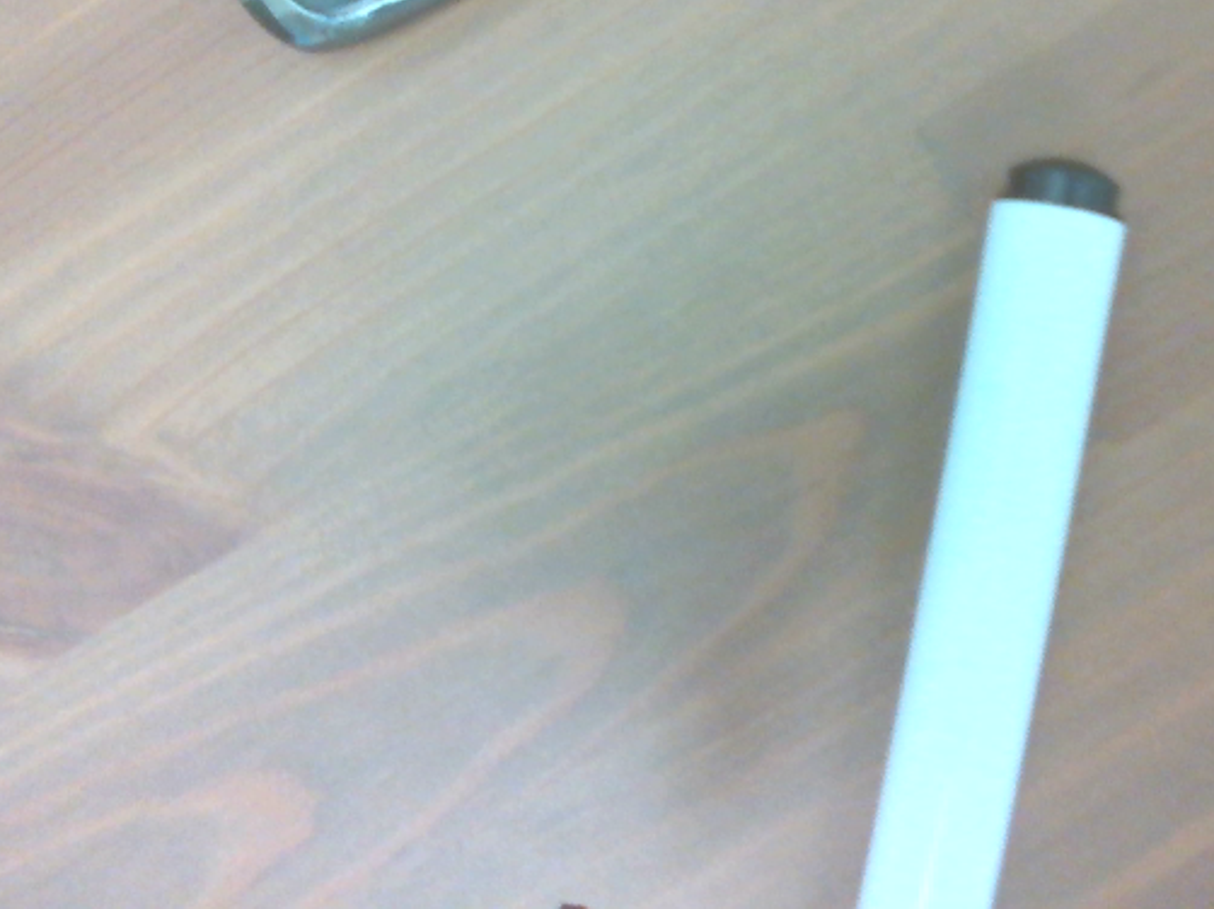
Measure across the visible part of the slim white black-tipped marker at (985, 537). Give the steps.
Real size ≈ 1.7 cm
Endpoints: (935, 528), (1063, 552)
Size in the image = √((1063 − 935)² + (552 − 528)²) = 130 px
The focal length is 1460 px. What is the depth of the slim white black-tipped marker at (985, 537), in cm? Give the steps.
Depth = focal length × real size / size in the image = 1460 × 1.7 / 130 = 19.1 cm
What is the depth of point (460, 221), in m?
0.211
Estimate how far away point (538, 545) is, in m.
0.210
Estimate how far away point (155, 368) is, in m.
0.213
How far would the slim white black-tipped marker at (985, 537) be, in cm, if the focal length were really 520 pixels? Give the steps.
Depth = focal length × real size / size in the image = 520 × 1.7 / 130 = 6.8 cm
